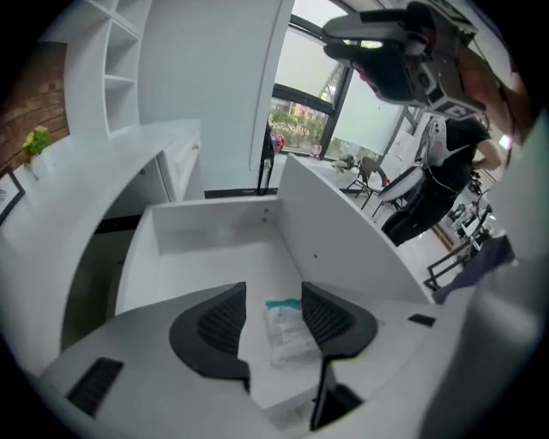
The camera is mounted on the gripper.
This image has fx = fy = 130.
Q1. Give the pixel coordinates of a crumpled packet. (Use "skip" if it's out of view.)
A1. [286, 333]

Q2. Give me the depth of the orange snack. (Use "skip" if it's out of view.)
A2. skip

